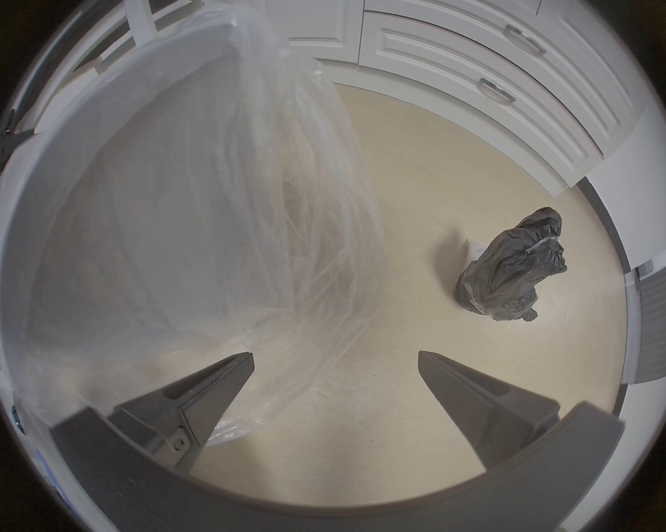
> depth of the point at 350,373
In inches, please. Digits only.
8.1
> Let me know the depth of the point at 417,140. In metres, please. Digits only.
0.351
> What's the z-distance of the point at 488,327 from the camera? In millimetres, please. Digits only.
222
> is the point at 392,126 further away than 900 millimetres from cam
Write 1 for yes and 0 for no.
0
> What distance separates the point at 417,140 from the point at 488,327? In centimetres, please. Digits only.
42.0
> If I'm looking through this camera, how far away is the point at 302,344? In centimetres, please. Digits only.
21.5
